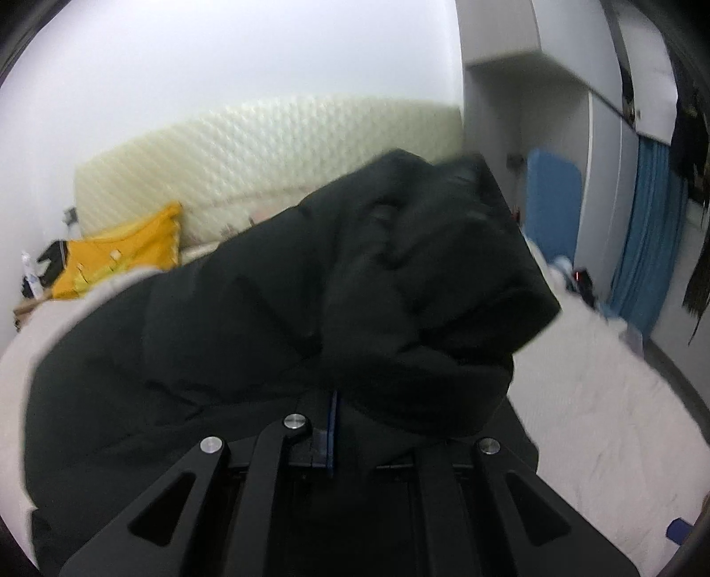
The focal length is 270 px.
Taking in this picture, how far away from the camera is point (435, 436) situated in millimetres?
74

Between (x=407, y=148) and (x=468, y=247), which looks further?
(x=407, y=148)

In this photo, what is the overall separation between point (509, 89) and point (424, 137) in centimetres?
63.4

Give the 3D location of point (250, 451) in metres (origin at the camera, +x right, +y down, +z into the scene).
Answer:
(-0.029, 0.045, 0.068)

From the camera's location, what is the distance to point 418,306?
0.247 feet

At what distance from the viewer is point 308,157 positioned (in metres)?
0.95

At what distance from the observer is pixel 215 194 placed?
0.93 m

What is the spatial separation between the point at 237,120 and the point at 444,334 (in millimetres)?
1113

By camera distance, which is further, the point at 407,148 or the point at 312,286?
the point at 407,148

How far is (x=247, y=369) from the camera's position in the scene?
97mm

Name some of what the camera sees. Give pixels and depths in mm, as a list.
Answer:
- yellow cushion [124,248]: 763 mm
- cream quilted headboard [275,150]: 909 mm

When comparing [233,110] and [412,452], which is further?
[233,110]

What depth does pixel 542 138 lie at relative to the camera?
0.87m

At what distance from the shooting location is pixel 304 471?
6.8 cm

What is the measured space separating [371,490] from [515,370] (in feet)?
1.36

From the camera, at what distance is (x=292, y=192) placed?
998 millimetres

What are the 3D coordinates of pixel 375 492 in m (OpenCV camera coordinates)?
(0.008, 0.060, 0.070)
